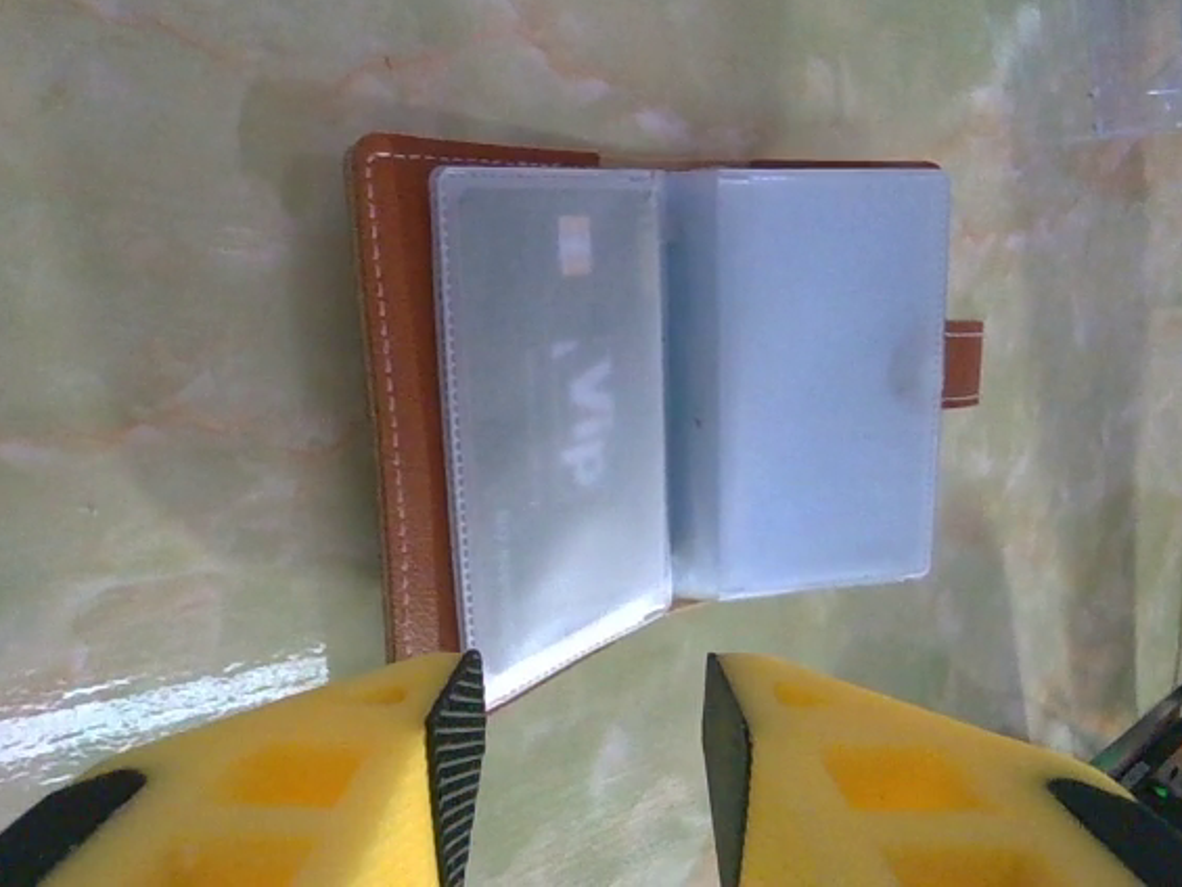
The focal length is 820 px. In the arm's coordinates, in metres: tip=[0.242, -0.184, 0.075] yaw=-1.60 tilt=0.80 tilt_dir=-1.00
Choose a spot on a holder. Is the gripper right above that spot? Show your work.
Holder: pixel (645, 408)
Where the gripper would land: (394, 543)
Gap right in the picture ≈ 0.056 m
Gap up in the picture ≈ 0.018 m
Picture right, in the arm's axes = (cos(yaw), sin(yaw)) = (cos(-1.60), sin(-1.60)) = (-0.029, -1.000)
Picture up, in the arm's axes = (-sin(yaw), cos(yaw)) = (1.000, -0.029)
Move = gap right × picture right + gap up × picture up = 0.056 × (-0.029, -1.000) + 0.018 × (1.000, -0.029) = (0.016, -0.057) m
Goal = tip + move = (0.242, -0.184) + (0.016, -0.057) = (0.258, -0.241) m
Distance to move = √(0.016² + (-0.057)²) = 0.059 m
Lined up (within 0.02 m)? 0.059 ≥ 0.02, so no
